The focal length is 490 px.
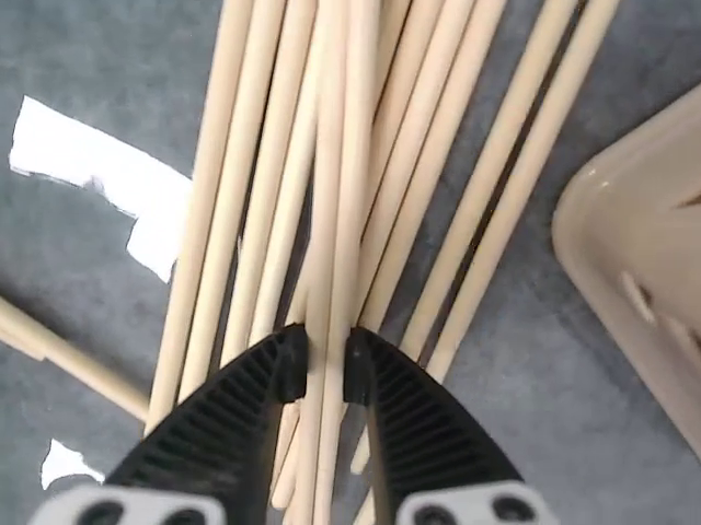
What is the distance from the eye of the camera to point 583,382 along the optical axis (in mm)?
137

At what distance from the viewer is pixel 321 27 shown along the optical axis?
10.0cm

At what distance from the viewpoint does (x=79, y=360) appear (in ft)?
0.426

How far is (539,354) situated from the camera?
0.437 feet

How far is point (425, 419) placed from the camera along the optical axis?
94 millimetres

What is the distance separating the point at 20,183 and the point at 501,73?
112 millimetres

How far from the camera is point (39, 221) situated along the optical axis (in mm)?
119

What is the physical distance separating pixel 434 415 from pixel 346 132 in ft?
0.196

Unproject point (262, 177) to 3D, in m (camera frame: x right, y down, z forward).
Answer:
(-0.022, -0.019, 0.112)

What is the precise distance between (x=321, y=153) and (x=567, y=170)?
0.057m

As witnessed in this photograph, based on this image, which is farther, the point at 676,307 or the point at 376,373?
the point at 376,373

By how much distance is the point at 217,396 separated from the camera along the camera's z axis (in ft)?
0.323

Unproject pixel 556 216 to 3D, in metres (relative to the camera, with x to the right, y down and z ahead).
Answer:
(0.045, -0.011, 0.113)

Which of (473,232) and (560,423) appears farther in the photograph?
(560,423)

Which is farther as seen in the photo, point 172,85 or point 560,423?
point 560,423

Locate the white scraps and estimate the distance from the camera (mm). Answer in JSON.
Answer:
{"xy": [98, 182], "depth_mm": 115}

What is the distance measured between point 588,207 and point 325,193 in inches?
2.23

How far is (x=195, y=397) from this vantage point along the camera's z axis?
0.320ft
